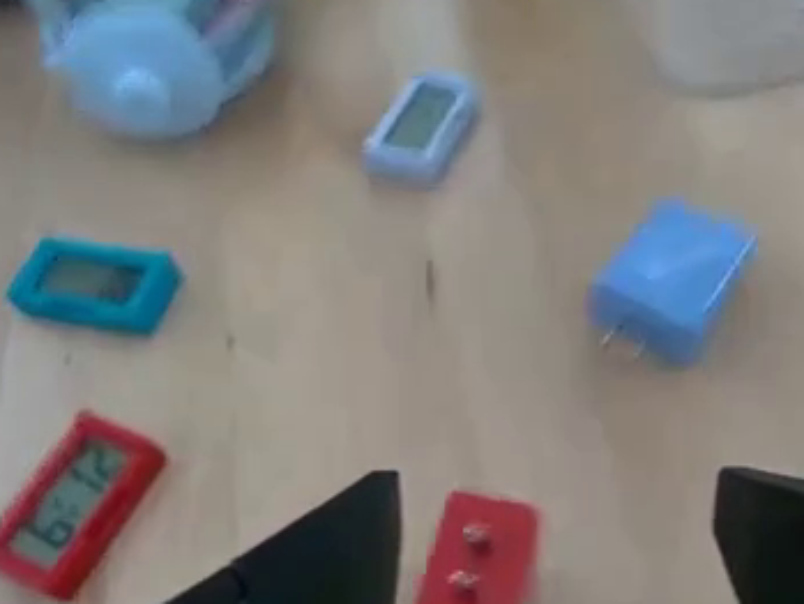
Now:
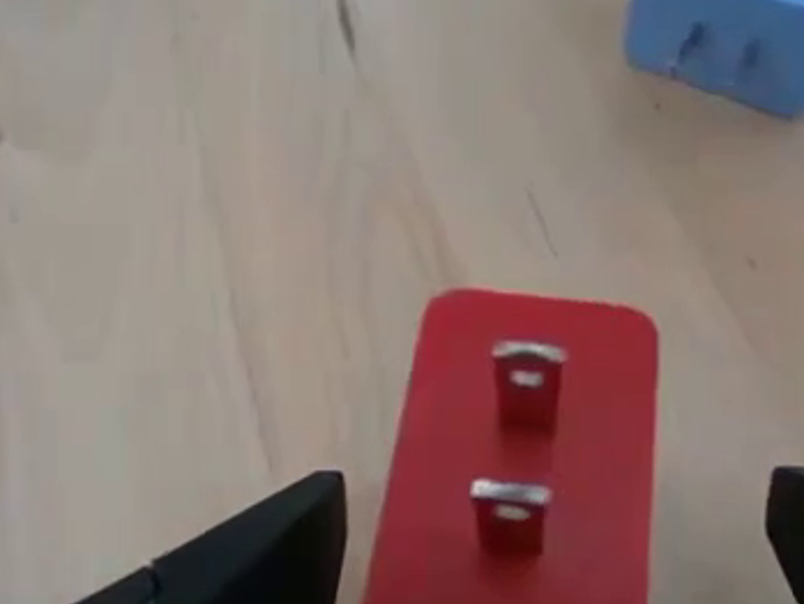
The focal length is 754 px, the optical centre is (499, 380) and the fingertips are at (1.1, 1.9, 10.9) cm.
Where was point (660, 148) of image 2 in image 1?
[597, 385]
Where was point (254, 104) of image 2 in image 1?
[376, 335]
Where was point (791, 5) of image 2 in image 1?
[669, 319]
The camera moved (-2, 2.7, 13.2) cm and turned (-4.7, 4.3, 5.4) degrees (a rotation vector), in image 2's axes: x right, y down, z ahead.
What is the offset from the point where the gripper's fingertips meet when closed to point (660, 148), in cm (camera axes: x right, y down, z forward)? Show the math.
In image 1: (597, 385)
Lens distortion: small
Without the rotation = (597, 385) rotated by (4.7, -4.3, -5.4) degrees = (537, 317)
Shift in y = 317 - 148 = 169 px
Pixels from centre = 317 - 380 = -63 px
Depth = (focal length * move down - pixels from centre * move ahead) / shift = (754 * 2.7 - (-63) * 13.2) / 169 = (2035.8 - (-831.6)) / 169 = 2867.4 / 169 = 17.0 cm
Right of the camera = (x - centre x) * depth / focal length = (660 - 499) * 17.0 / 754 = 3.6 cm
Down from the camera = (y - centre y) * depth / focal length = (148 - 380) * 17.0 / 754 = -5.2 cm
From the fingertips = (right, down, depth) - fingertips = (3.6, -5.2, 17.0) - (1.1, 1.9, 10.9) = (2.5, -7.1, 6.1) cm
Between the fingers? no
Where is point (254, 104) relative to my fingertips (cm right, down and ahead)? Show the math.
In image 1: (376, 335)
Lens distortion: small
Without the rotation = (376, 335) rotated by (4.7, -4.3, -5.4) degrees = (309, 286)
Shift in y = 286 - 104 = 182 px
Pixels from centre = 286 - 380 = -94 px
Depth = (focal length * move down - pixels from centre * move ahead) / shift = (754 * 2.7 - (-94) * 13.2) / 182 = (2035.8 - (-1240.8)) / 182 = 3276.6 / 182 = 18.0 cm
Right of the camera = (x - centre x) * depth / focal length = (254 - 499) * 18.0 / 754 = -5.8 cm
Down from the camera = (y - centre y) * depth / focal length = (104 - 380) * 18.0 / 754 = -6.6 cm
From the fingertips = (right, down, depth) - fingertips = (-5.8, -6.6, 18.0) - (1.1, 1.9, 10.9) = (-6.9, -8.5, 7.1) cm
Between the fingers? no
